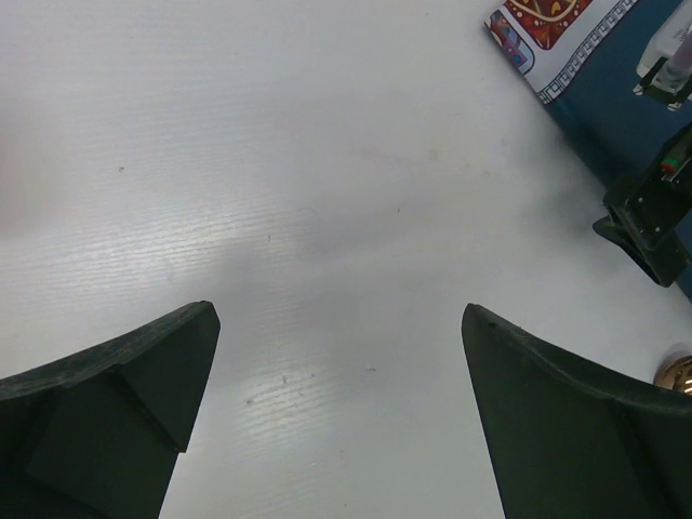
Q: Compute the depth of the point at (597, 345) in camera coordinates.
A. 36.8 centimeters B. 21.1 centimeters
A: A
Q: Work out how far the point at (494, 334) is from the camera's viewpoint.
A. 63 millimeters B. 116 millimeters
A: B
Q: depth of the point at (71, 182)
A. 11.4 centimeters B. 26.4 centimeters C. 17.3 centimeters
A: B
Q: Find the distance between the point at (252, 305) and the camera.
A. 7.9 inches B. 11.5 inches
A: B
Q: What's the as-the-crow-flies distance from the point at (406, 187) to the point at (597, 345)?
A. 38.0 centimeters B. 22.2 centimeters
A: B
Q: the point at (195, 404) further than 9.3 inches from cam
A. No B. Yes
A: A
